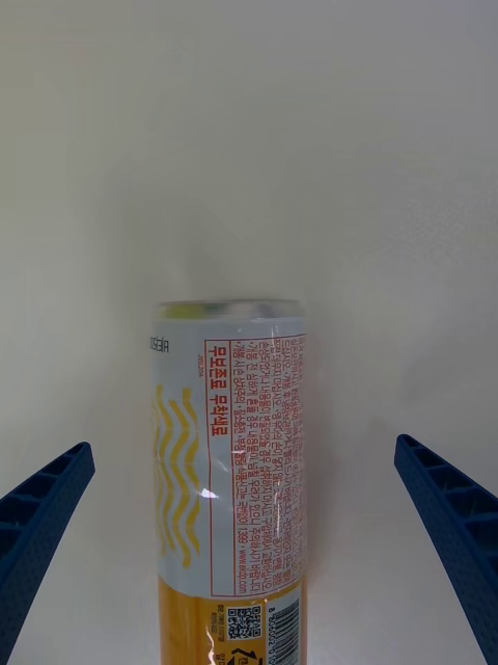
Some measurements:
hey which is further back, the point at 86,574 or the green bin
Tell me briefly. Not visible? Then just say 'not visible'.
not visible
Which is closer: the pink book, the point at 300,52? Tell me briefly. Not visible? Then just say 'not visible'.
not visible
Estimate the true distance between the point at 200,347 and the point at 83,51. (in cm) Answer in a sentence.
The distance separating the point at 200,347 and the point at 83,51 is roughly 13.5 cm.
